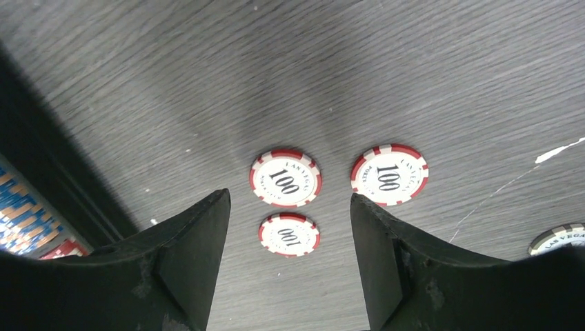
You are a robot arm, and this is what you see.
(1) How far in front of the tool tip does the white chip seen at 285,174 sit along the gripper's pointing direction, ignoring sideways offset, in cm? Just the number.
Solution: 1.8
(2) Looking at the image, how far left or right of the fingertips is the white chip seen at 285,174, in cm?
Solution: 0.2 left
